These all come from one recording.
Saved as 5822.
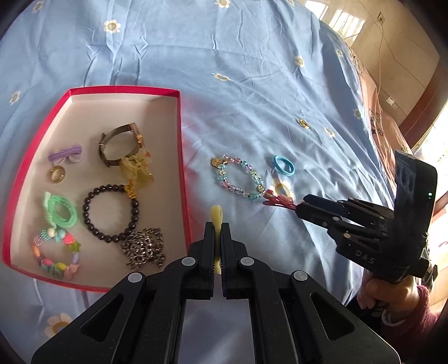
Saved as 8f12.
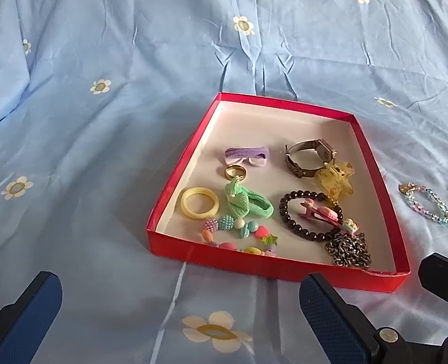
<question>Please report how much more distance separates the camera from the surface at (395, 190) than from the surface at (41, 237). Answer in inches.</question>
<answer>Roughly 2.3 inches.</answer>
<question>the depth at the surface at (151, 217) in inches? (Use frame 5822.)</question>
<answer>Roughly 6.5 inches.</answer>
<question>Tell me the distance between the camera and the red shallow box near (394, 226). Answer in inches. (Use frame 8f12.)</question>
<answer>Roughly 8.8 inches.</answer>
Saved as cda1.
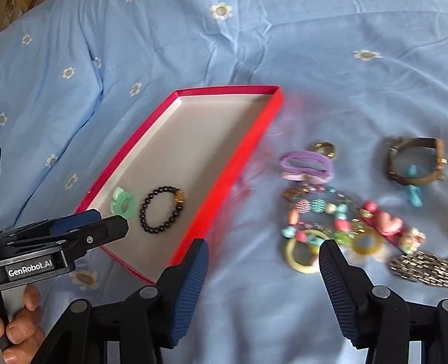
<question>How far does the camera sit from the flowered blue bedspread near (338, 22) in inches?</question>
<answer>Roughly 14.1 inches.</answer>
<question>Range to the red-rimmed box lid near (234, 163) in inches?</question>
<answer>Roughly 10.2 inches.</answer>
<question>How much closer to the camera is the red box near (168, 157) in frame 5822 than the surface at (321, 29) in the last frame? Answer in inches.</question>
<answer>6.8 inches.</answer>
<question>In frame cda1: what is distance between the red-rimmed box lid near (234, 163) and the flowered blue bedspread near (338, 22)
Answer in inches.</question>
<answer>Roughly 13.9 inches.</answer>
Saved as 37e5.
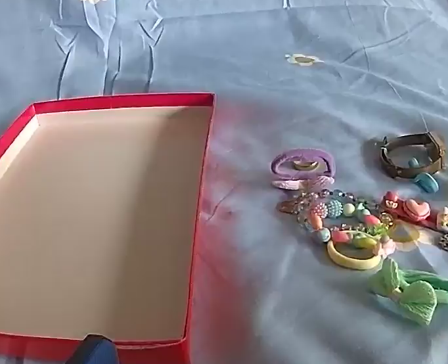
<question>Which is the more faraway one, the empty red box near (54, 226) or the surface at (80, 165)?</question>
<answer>The surface at (80, 165).</answer>
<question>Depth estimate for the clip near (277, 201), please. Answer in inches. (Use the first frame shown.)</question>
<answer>Roughly 8.1 inches.</answer>
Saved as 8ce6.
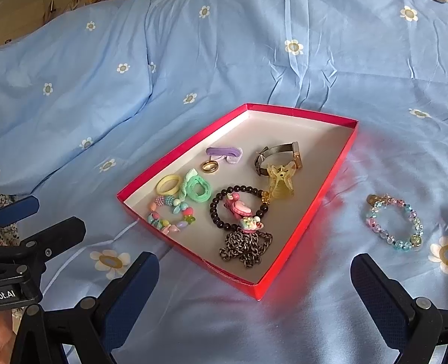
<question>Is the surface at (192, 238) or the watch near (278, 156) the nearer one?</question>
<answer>The surface at (192, 238).</answer>
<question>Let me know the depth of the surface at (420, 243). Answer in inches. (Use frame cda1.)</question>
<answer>Roughly 5.5 inches.</answer>
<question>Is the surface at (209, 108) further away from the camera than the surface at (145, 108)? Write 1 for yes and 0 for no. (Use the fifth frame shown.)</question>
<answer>0</answer>
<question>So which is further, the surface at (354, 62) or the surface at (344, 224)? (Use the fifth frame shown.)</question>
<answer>The surface at (354, 62).</answer>
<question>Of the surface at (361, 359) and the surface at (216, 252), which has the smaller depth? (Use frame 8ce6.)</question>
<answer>The surface at (361, 359).</answer>
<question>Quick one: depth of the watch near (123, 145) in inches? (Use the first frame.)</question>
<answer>Roughly 7.7 inches.</answer>
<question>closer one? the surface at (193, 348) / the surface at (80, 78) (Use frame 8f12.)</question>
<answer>The surface at (193, 348).</answer>
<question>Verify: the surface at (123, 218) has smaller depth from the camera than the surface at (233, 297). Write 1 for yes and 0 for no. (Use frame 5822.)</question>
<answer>0</answer>
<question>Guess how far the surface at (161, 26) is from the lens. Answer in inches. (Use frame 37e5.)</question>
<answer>Roughly 21.8 inches.</answer>
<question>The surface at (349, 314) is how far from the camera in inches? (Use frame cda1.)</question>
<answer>Roughly 2.6 inches.</answer>
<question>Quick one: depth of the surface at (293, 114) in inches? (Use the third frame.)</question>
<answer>Roughly 12.1 inches.</answer>
